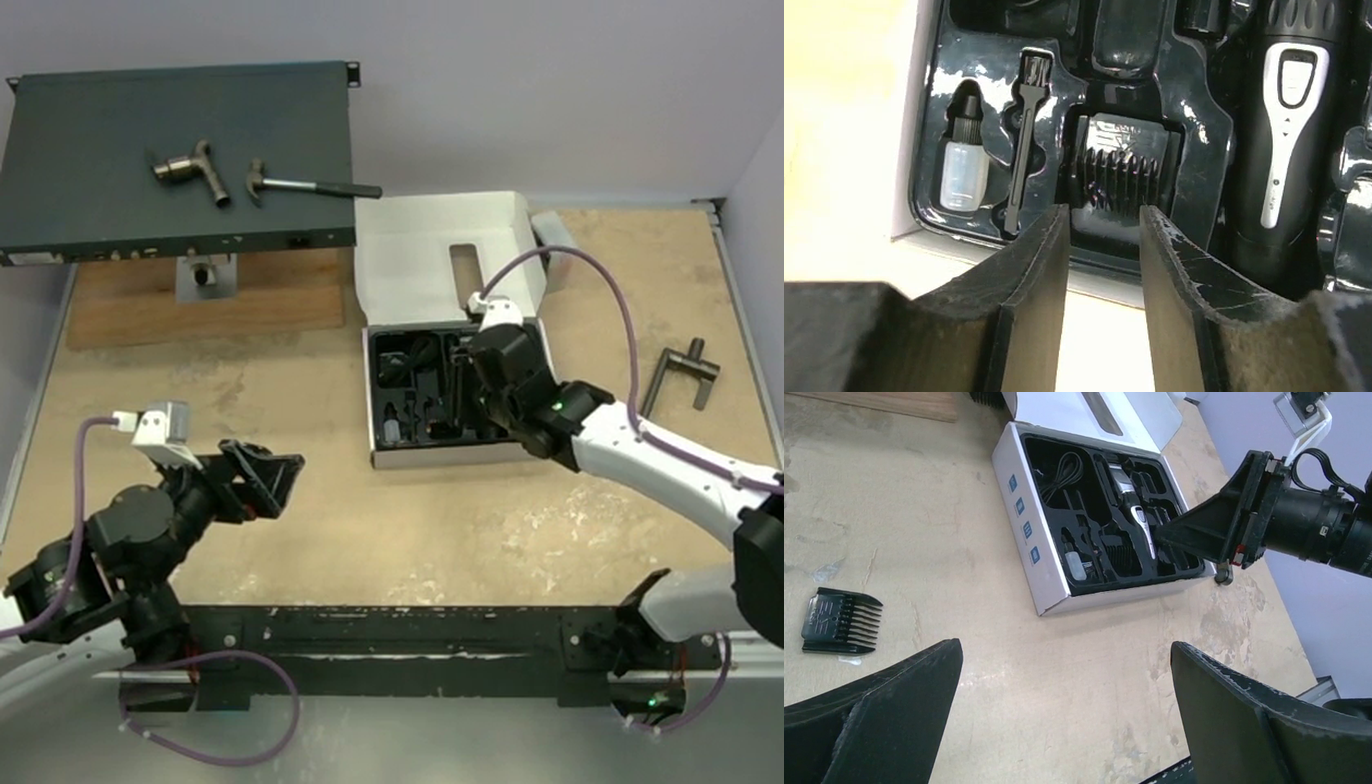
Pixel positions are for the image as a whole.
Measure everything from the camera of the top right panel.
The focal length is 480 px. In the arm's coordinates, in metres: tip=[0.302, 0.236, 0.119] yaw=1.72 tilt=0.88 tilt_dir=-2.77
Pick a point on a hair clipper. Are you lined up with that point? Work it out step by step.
Hair clipper: pixel (1298, 65)
Where the gripper would land if lowered straight down: (1136, 203)
Gap right in the image ≈ 0.064 m
Gap up in the image ≈ 0.056 m
Image right, in the arm's axes = (cos(yaw), sin(yaw)) = (cos(1.72), sin(1.72)) = (-0.149, 0.989)
Image up, in the arm's axes = (-sin(yaw), cos(yaw)) = (-0.989, -0.149)
Move = gap right × image right + gap up × image up = 0.064 × (-0.149, 0.989) + 0.056 × (-0.989, -0.149) = (-0.065, 0.055) m
Target = tip + move = (0.302, 0.236) + (-0.065, 0.055) = (0.237, 0.291) m
Distance to move = √((-0.065)² + 0.055²) = 0.085 m
Lined up (within 0.02 m)? 0.085 ≥ 0.02, so no
